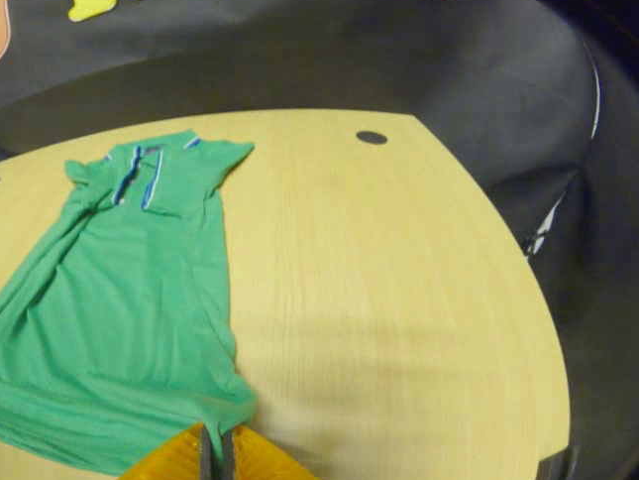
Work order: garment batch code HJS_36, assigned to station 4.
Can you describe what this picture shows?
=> A green short-sleeved shirt with blue and white trim lies on a light wooden table, with its hem held by a gripper with orange-yellow parts, and dark material surrounds the table.
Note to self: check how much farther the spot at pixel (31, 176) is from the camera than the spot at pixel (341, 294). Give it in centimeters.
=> Roughly 15.3cm
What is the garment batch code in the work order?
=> HJS_36
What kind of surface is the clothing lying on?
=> A light wooden tabletop
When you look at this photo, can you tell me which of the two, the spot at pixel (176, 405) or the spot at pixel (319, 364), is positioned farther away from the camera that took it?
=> The spot at pixel (319, 364)
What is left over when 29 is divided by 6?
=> The remainder is 5, because 6 times 4 is 24.
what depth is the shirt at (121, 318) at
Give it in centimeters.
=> Roughly 23.5cm
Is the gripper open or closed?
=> Closed, pinching the fabric
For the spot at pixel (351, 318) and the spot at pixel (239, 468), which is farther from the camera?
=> The spot at pixel (351, 318)
